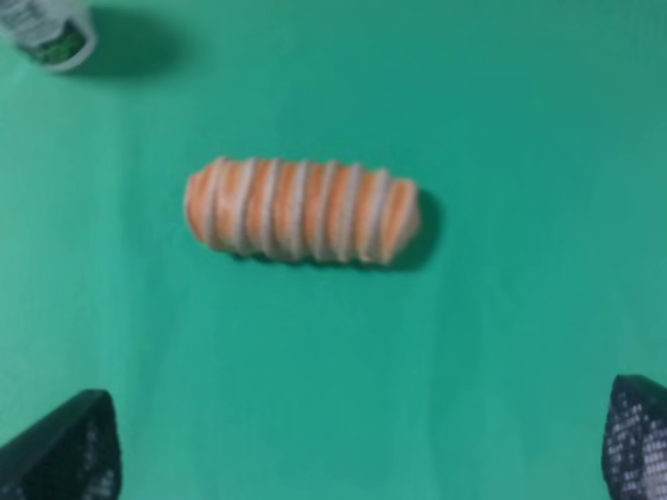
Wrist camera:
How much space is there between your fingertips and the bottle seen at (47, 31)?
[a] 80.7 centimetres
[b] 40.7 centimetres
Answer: b
